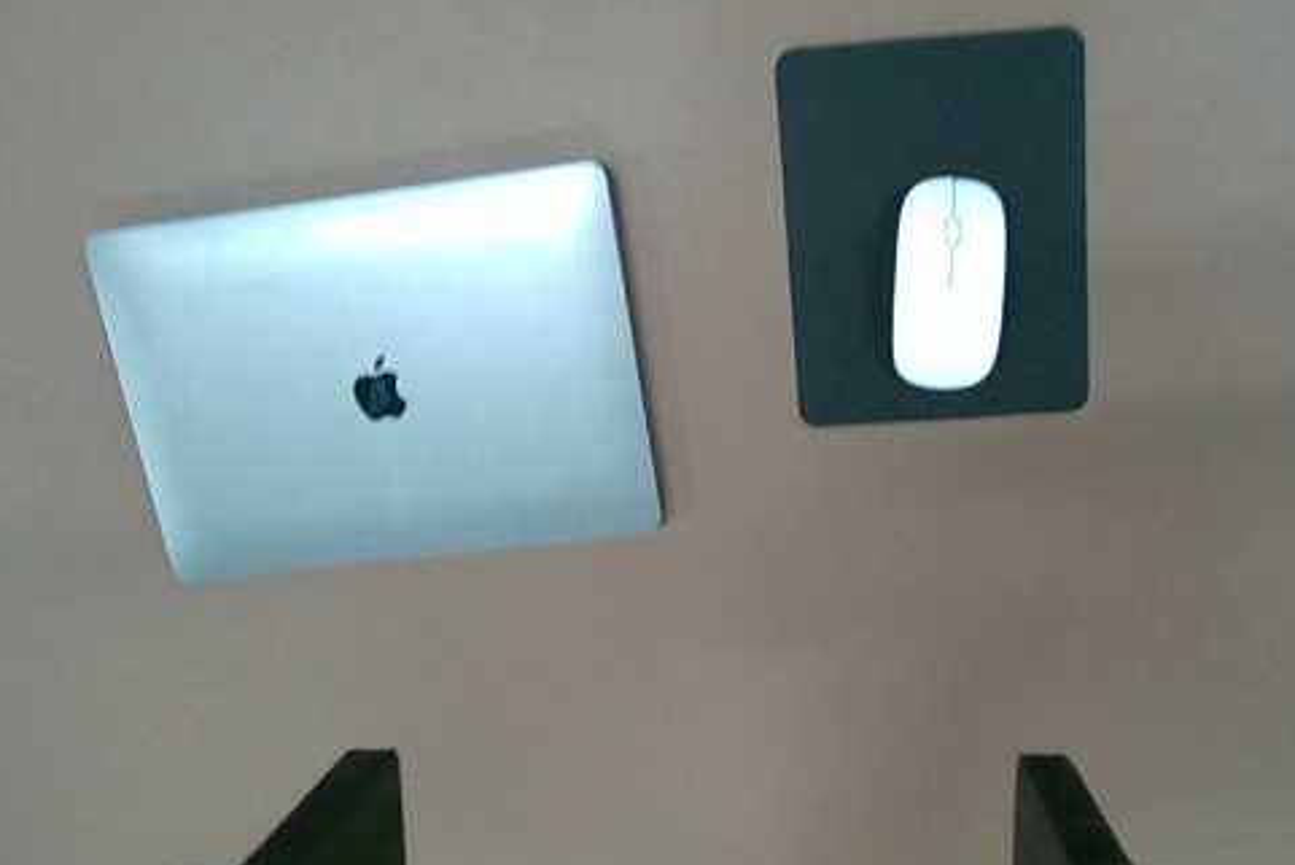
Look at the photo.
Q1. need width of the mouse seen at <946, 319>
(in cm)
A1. Something like 5.8cm.

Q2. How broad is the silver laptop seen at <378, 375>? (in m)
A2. The silver laptop seen at <378, 375>: about 0.212m.

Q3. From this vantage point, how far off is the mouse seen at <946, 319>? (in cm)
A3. 56.2cm or so.

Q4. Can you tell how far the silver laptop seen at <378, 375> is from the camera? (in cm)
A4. It's roughly 59.9cm from the lens.

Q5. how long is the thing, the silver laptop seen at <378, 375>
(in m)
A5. It measures roughly 0.306m.

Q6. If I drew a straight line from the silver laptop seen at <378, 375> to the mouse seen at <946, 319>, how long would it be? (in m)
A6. I get 0.324m.

